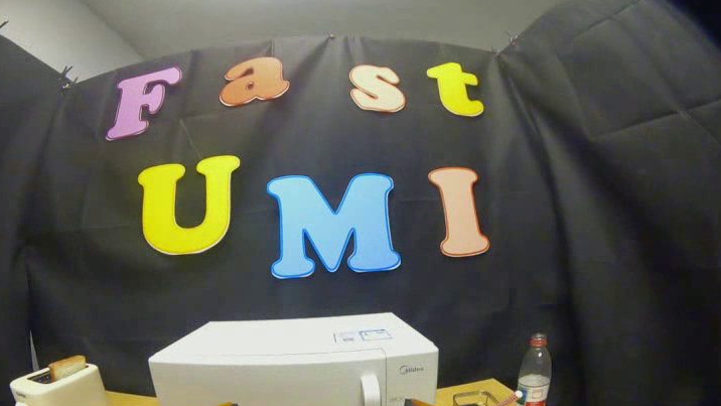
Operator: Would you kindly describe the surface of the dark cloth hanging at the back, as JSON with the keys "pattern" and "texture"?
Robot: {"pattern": "plain", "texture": "creased"}
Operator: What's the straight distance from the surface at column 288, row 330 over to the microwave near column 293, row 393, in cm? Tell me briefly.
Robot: The distance is about 16.4 centimetres.
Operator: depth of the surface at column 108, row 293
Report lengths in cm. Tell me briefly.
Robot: 71.3 centimetres from the camera.
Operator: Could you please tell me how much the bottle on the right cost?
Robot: Sorry, the photo can't show its price.
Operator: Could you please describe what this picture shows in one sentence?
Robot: A white microwave stands between a toaster holding bread and a plastic bottle, in front of a black cloth backdrop with colourful letters reading "Fast UMI".
